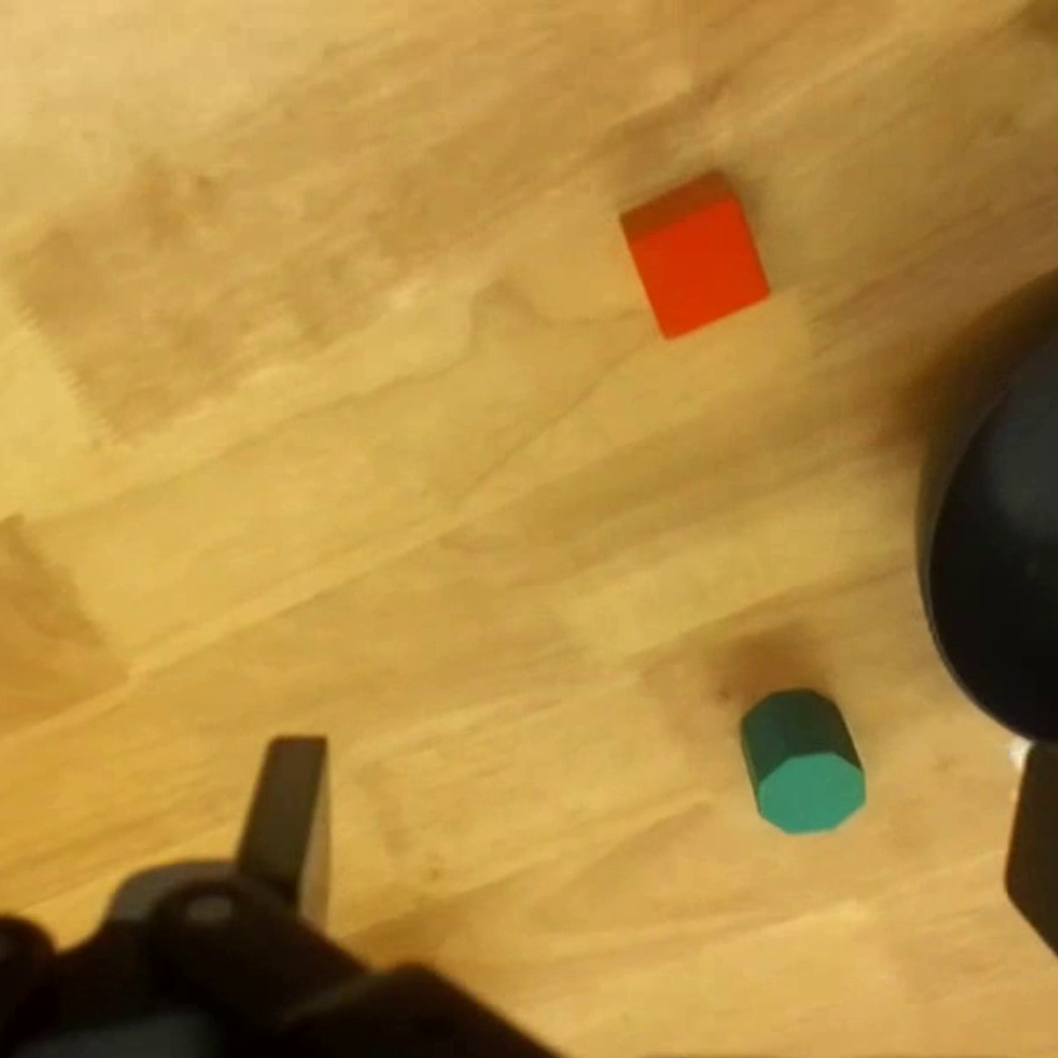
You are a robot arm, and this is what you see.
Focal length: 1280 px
> Relative to the orange block located at (689,237), is the camera's pointing error a leftward one?
A: yes
B: no
A: yes
> To drag the green faceted block located at (806,769) toward the centre of the photo, which way should it be pulled, right or left?
A: left
B: right
A: left
> Counting pixel rows from the top of the image, which of the orange block located at (689,237) or the green faceted block located at (806,769) has the lower row index?
A: the orange block
B: the green faceted block
A: the orange block
